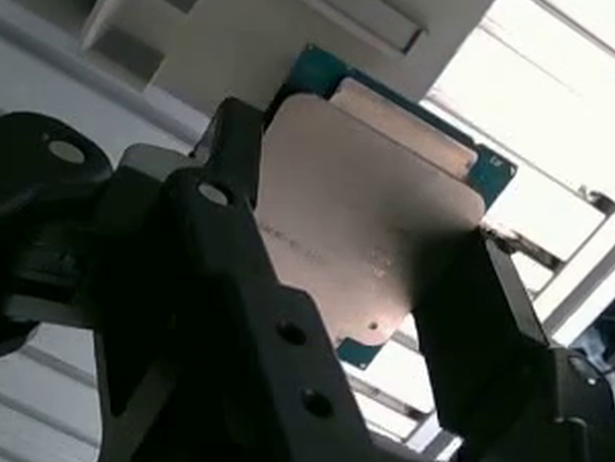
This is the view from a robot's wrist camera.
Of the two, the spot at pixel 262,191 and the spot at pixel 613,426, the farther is the spot at pixel 262,191.
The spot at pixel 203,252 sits 9cm from the camera.
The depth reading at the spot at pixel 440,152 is 14cm.
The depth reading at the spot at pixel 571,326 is 43cm.
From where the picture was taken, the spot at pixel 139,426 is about 9cm away.
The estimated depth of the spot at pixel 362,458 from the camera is 7cm.
